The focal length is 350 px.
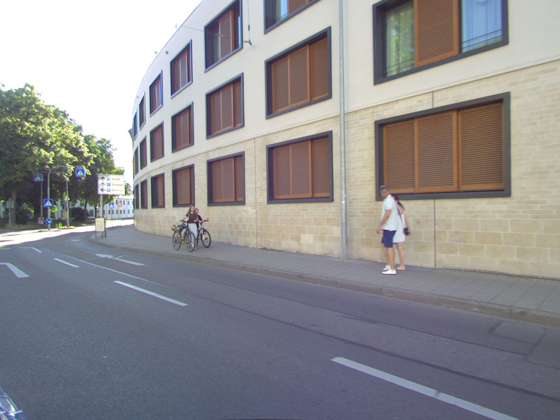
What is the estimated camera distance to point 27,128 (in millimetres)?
37168

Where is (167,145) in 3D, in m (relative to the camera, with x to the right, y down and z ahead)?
(-6.56, -3.66, 20.06)

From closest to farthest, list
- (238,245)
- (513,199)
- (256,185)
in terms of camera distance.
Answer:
(513,199) < (256,185) < (238,245)

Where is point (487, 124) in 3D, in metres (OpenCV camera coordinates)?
(4.46, -1.79, 7.76)

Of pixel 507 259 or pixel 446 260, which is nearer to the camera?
pixel 507 259

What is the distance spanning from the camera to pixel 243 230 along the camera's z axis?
45.0 feet

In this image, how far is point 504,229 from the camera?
7.35 meters

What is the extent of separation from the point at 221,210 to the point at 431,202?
898 centimetres

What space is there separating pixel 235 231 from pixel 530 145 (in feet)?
33.0

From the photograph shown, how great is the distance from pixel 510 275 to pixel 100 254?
45.7ft

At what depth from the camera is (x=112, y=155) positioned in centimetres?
6925

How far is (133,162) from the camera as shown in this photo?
3194 cm

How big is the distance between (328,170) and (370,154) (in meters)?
1.64

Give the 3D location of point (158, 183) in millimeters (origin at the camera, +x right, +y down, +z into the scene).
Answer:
(-7884, -1686, 22266)

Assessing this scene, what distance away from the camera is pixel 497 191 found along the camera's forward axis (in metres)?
7.71

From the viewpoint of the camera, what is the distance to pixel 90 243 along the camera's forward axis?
20.9 meters

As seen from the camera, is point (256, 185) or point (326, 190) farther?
point (256, 185)

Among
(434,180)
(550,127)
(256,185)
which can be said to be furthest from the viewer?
(256,185)

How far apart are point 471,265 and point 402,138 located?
339cm

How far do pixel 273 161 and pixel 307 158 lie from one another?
162 cm

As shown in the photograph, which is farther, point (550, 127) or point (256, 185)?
point (256, 185)

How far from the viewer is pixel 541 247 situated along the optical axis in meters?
6.93

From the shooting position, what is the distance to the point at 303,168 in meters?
11.5
